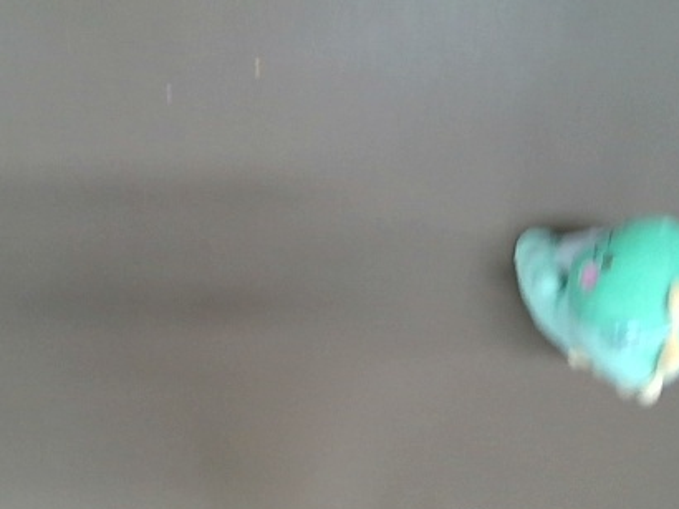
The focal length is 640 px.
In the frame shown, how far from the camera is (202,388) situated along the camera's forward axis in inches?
25.65

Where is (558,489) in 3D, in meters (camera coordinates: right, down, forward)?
(0.238, 0.256, 0.690)

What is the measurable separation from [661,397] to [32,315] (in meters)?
0.649

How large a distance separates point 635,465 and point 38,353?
639 mm

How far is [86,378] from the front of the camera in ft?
2.121

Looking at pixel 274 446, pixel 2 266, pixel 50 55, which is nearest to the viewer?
pixel 50 55

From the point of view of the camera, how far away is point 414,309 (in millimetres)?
635

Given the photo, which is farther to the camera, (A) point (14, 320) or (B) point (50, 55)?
(A) point (14, 320)

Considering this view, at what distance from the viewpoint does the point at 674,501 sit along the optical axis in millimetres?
696

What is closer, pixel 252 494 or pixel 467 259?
pixel 467 259

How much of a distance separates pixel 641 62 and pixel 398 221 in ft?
0.830

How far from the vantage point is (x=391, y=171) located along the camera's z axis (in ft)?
1.979

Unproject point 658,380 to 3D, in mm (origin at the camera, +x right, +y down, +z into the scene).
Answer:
(231, 92, 469)

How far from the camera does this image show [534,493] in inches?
27.16

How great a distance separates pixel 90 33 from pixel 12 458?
0.451 m

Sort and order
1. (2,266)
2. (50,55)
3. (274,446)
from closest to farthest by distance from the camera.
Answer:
(50,55), (2,266), (274,446)

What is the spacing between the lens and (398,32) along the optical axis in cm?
57.4

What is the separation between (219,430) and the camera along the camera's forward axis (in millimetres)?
664

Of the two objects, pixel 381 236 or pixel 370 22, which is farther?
pixel 381 236

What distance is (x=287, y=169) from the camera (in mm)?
600

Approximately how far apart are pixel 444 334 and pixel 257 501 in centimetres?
27.7

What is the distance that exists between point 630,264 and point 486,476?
32.5cm

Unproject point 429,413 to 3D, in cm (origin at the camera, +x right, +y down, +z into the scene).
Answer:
(9.3, 16.6, 66.3)
